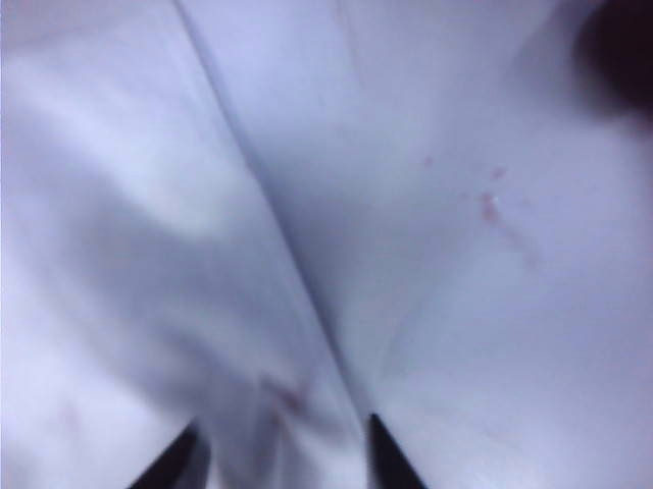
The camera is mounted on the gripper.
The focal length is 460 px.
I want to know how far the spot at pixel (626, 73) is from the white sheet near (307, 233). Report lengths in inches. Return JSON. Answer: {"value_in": 3.0}
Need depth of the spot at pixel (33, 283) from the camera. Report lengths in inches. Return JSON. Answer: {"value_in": 4.0}
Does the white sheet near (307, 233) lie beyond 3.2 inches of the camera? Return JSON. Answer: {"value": true}
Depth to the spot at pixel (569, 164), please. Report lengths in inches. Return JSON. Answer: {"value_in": 4.0}
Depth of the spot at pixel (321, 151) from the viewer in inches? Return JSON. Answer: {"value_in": 3.9}
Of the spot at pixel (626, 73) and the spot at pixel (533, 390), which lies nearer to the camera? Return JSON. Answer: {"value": "spot at pixel (626, 73)"}
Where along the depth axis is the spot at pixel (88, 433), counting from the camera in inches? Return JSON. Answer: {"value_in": 4.4}
